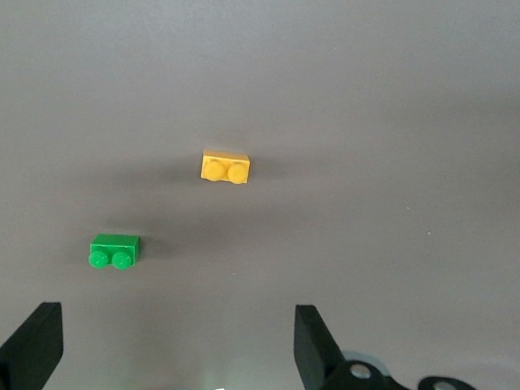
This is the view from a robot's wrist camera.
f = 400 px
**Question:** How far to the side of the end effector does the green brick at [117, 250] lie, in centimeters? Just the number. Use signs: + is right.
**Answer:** -11.3

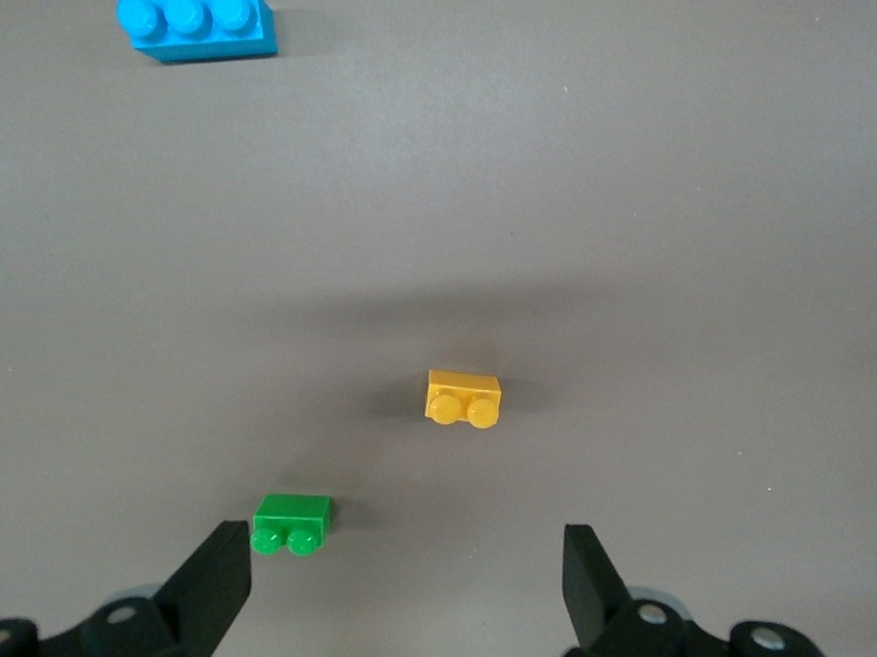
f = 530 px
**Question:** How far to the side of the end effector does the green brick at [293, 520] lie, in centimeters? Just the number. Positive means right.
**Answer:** -12.4

